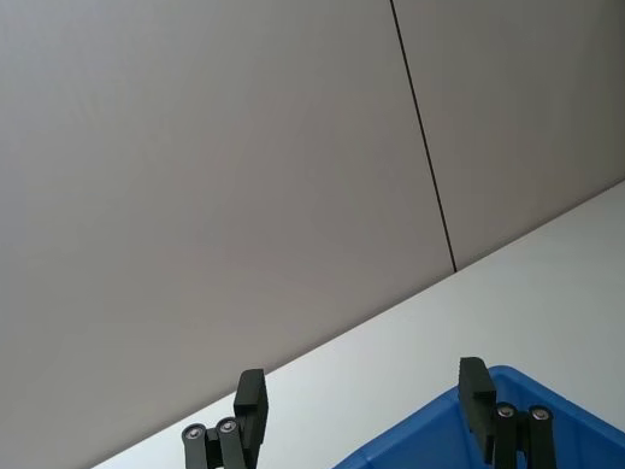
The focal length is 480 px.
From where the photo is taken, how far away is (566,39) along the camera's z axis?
62.8 centimetres

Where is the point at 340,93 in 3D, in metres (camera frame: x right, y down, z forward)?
(0.031, -0.158, 0.526)

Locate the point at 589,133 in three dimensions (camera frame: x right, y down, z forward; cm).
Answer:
(41.6, -15.2, 68.3)

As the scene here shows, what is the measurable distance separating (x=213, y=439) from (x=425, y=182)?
1.585 feet

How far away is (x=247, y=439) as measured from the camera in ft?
0.518

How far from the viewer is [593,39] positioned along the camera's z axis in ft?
2.117

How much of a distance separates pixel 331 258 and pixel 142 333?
0.213 metres

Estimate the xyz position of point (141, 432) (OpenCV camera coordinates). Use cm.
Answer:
(-17.3, 20.0, 49.3)

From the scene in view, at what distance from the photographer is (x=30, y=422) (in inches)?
17.96

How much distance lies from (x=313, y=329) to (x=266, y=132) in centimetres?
22.9

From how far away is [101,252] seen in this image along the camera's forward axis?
0.454 meters

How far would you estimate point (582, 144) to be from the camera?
26.85 inches

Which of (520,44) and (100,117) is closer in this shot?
(100,117)

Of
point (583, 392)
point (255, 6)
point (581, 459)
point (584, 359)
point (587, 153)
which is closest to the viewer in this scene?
point (581, 459)

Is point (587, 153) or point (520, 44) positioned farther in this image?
point (587, 153)

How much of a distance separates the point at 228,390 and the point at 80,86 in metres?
0.335

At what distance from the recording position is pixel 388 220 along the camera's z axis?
57.4cm

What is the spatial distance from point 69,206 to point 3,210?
0.051 meters

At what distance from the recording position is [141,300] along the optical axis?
47.5 centimetres

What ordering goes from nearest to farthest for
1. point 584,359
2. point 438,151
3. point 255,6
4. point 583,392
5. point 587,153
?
1. point 583,392
2. point 584,359
3. point 255,6
4. point 438,151
5. point 587,153

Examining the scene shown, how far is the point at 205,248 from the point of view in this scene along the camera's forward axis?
1.595ft

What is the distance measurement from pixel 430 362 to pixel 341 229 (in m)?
0.174

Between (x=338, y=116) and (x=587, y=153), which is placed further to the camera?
(x=587, y=153)
